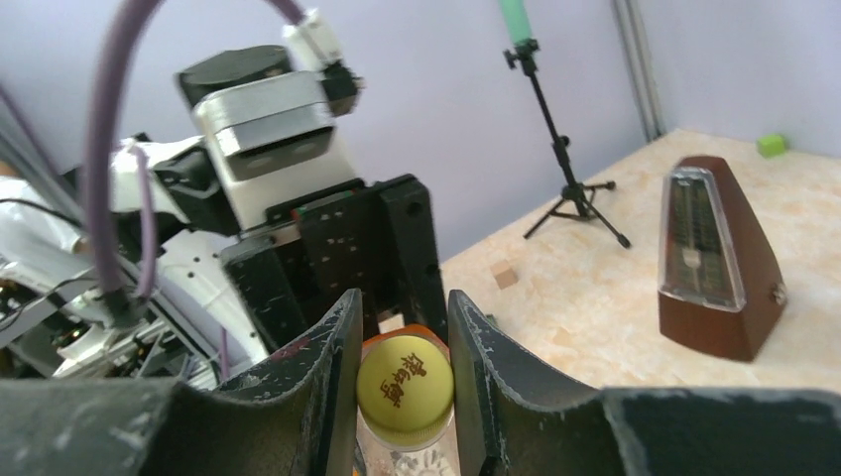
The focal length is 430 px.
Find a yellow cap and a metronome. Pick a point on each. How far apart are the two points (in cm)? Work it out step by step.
Yellow cap: pixel (404, 381), depth ≈ 12.0 cm
Metronome: pixel (722, 297), depth ≈ 41.0 cm
Offset in the image plane ≈ 29.6 cm
Depth offset = 41.0 − 12.0 = 29.0 cm
Total distance = √(offset in the image plane² + depth offset²) = √(29.6² + 29.0²) = 41.4 cm
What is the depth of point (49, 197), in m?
0.690
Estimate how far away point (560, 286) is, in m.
0.637
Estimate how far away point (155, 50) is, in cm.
66.1
